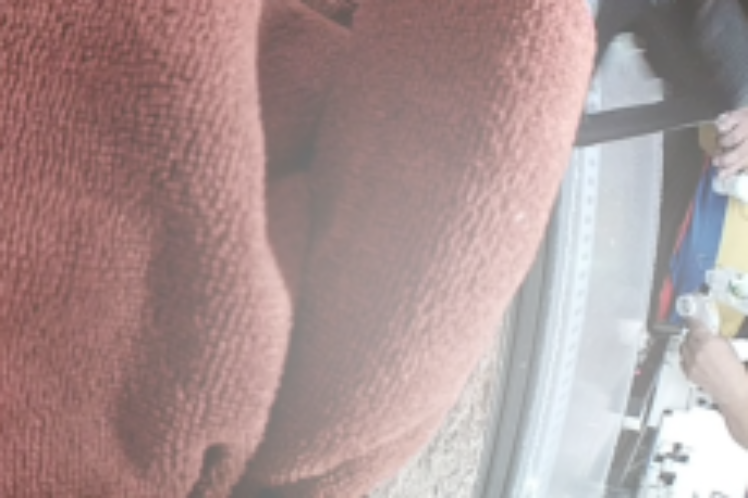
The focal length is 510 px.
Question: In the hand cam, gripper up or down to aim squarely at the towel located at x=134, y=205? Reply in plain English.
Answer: Up.

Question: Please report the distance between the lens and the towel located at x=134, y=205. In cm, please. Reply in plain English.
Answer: Roughly 6.4 cm.

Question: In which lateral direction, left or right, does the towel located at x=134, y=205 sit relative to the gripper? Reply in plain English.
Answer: From what I can see, left.

